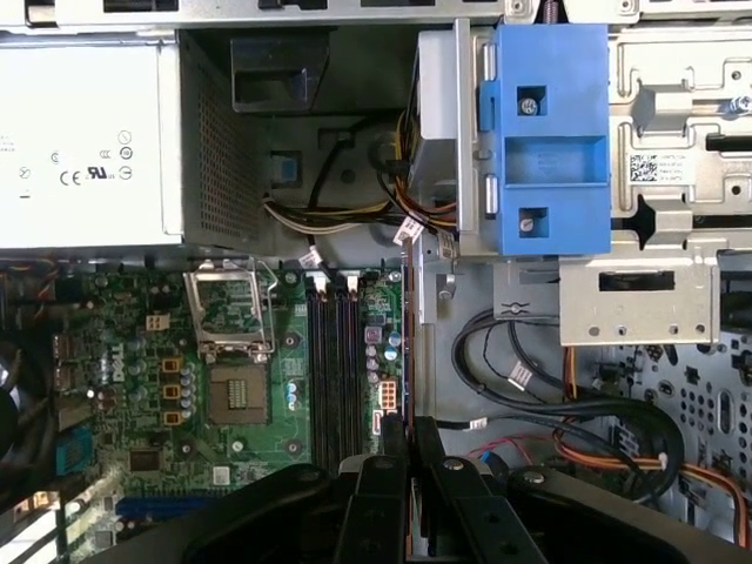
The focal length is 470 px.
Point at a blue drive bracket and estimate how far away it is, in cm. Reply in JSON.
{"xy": [544, 106], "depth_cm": 16.5}
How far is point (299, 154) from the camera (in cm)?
32.7
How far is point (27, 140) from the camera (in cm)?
17.7
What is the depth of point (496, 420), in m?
0.329
